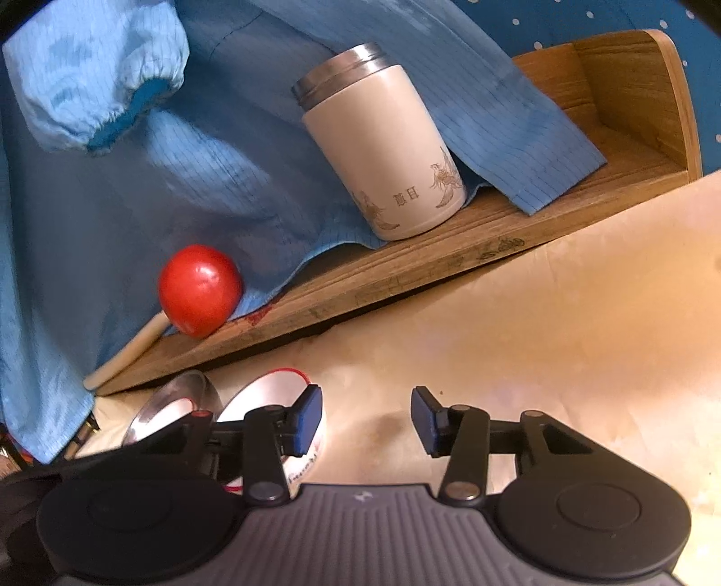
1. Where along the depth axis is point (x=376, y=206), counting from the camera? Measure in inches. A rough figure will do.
Close to 7 in.
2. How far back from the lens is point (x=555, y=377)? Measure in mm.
About 137 mm from the camera.
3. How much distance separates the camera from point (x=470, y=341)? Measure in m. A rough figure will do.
0.17 m or so.
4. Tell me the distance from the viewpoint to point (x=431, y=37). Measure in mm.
About 144 mm from the camera.
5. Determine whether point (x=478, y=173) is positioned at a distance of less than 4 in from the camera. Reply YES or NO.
NO
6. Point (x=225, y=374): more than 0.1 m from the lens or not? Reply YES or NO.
YES
